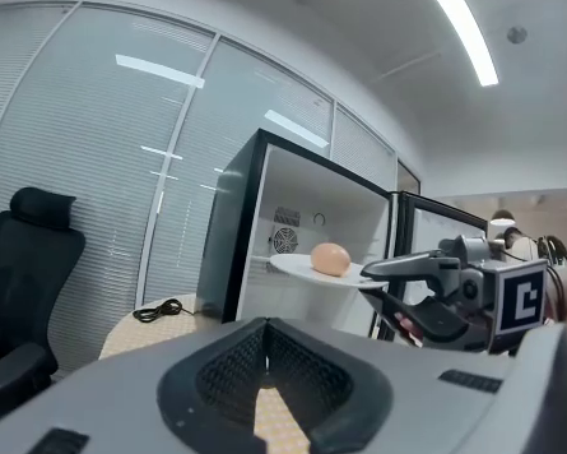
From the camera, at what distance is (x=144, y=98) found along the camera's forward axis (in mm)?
782

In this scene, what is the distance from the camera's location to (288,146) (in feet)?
1.117

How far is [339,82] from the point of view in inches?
65.03

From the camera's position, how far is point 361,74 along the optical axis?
6.161 feet

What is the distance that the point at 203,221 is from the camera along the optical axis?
38.79 inches

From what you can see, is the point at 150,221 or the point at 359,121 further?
the point at 359,121

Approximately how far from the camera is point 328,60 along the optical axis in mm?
1579

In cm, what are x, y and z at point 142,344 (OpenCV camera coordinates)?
(-31.7, 27.5, 33.1)

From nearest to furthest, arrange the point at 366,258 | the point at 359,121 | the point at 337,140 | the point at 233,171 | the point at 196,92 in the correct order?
the point at 233,171 < the point at 366,258 < the point at 196,92 < the point at 337,140 < the point at 359,121

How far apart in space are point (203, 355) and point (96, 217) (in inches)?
42.07

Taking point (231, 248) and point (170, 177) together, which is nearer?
point (231, 248)

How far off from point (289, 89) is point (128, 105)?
3.740 ft

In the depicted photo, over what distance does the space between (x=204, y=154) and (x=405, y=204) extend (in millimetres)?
984

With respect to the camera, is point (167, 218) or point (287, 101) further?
point (287, 101)

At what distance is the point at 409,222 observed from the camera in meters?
0.459

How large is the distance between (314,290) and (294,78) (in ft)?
5.240

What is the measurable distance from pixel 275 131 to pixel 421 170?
103.28 inches

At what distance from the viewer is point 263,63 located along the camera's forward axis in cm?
119.7

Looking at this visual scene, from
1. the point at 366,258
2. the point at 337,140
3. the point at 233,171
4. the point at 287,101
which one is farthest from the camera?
the point at 337,140

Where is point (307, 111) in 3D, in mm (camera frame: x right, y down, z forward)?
(209, -923, 1417)

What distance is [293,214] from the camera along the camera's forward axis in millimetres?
596

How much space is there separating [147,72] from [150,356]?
1.396 m

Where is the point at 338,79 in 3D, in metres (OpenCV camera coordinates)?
(0.579, -1.464, 1.641)
